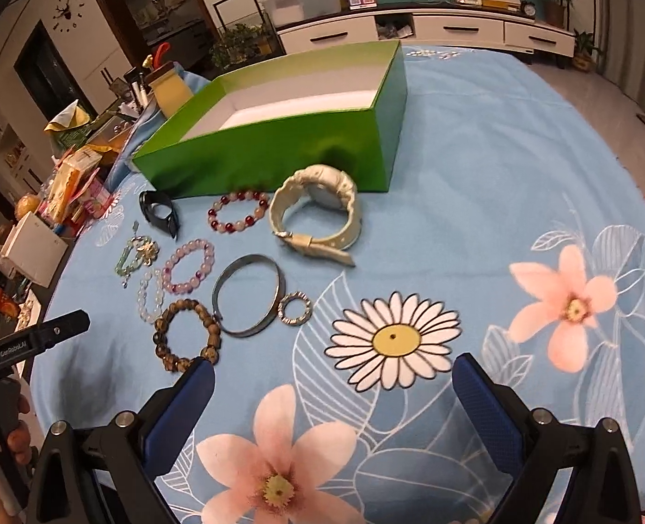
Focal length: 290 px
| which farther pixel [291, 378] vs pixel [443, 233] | pixel [443, 233] |
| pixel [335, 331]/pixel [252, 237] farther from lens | pixel [252, 237] |
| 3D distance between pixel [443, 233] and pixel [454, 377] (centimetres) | 10 |
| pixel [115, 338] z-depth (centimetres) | 22 |
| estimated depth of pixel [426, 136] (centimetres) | 24 |
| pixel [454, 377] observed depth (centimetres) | 11 |
